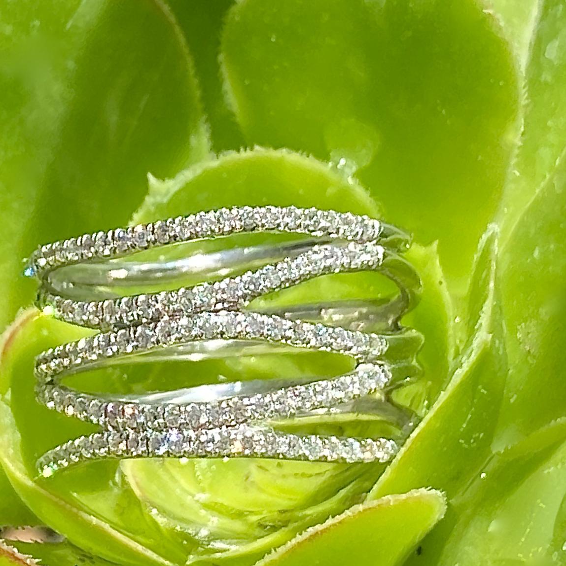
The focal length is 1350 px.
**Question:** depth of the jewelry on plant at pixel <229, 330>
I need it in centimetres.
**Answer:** 7.0

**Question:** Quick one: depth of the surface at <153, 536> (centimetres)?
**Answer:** 7.3

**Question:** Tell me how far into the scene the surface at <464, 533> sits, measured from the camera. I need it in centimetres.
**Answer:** 6.6

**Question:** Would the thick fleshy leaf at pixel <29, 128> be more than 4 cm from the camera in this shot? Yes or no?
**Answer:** Yes.

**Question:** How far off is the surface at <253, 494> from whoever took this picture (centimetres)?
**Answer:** 7.5

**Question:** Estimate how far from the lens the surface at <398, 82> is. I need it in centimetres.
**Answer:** 7.1

